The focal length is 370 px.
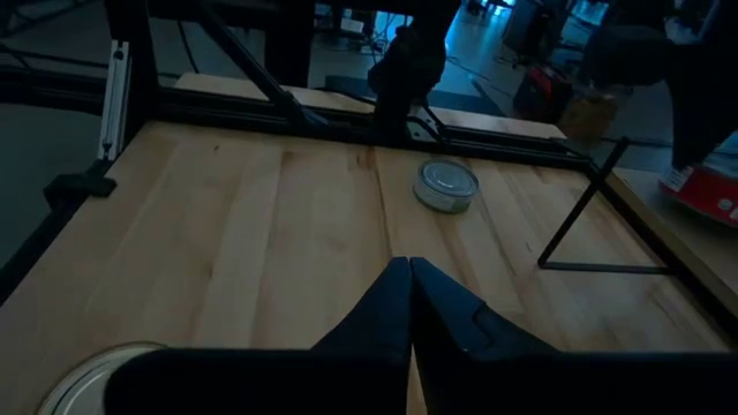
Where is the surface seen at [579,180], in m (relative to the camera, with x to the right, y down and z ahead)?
(0.362, -0.051, 0.651)

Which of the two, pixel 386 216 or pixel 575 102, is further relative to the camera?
pixel 575 102

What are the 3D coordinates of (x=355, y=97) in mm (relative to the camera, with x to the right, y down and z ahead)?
(-31, -210, 701)

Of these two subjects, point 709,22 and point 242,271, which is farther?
point 242,271

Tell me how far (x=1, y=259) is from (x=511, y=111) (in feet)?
10.547

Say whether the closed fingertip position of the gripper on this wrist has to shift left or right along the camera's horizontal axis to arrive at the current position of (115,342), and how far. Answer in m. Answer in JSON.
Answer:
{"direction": "left", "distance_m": 0.210}

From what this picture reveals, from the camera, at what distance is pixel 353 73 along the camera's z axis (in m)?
2.881

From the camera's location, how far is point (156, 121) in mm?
540

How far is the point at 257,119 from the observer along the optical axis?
1.848ft

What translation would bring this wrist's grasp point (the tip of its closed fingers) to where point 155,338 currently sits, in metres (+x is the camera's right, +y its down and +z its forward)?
(-0.184, 0.084, 0.188)

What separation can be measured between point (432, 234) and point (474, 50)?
4.209 meters

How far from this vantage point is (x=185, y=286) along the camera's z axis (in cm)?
34.0

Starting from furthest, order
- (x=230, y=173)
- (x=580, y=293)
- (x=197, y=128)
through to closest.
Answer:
1. (x=197, y=128)
2. (x=230, y=173)
3. (x=580, y=293)

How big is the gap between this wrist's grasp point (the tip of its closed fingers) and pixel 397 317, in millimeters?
41

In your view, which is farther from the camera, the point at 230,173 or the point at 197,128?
the point at 197,128

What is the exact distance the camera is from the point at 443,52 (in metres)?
0.518

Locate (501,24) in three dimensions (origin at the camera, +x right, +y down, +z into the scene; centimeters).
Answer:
(160.1, -229.9, 463.0)

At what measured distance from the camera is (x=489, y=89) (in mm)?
3308

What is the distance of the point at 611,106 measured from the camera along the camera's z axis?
106.28 inches

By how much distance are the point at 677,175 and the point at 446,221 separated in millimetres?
242

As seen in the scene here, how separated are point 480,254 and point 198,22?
1.513 ft

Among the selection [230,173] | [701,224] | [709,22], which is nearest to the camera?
[709,22]

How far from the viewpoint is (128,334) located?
0.296 m

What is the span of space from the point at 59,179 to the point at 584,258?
624 millimetres

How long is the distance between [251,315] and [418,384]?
0.155 meters

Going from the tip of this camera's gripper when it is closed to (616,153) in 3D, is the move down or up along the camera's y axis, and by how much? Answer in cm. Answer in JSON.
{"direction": "up", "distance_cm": 7.1}

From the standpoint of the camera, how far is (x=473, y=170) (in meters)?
0.606
